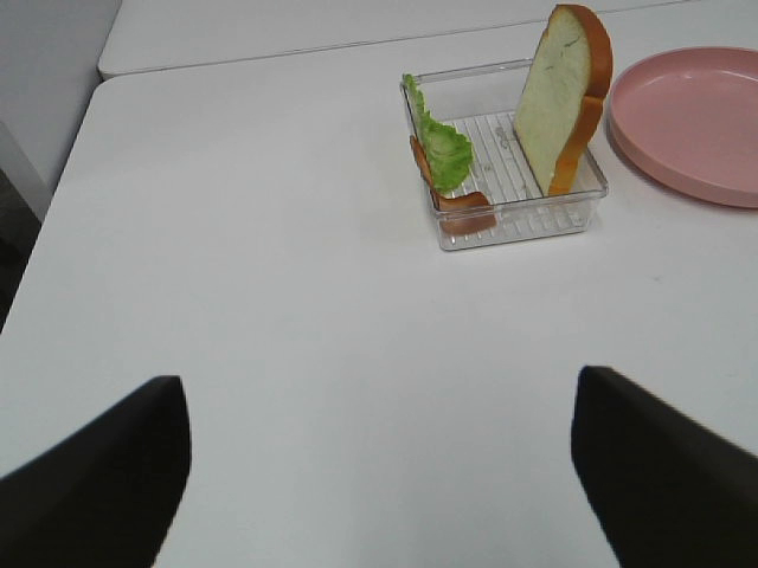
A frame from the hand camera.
The side offset from the fingertips to the bread slice works out to 0.149 m right.
Aligning the claw with the orange crust at pixel <601, 56> in the tool frame takes 0.162 m right and 0.058 m up.
The vertical component of the bread slice's offset from the gripper axis, in the wrist image, is 0.016 m up.
To line the gripper up with the lettuce leaf, it needs to move 0.064 m right.
The axial distance from the jaws to the orange crust at pixel <601, 56> is 0.332 m.
For the fingertips to be even with the bread slice, the arm must advance 0.370 m.
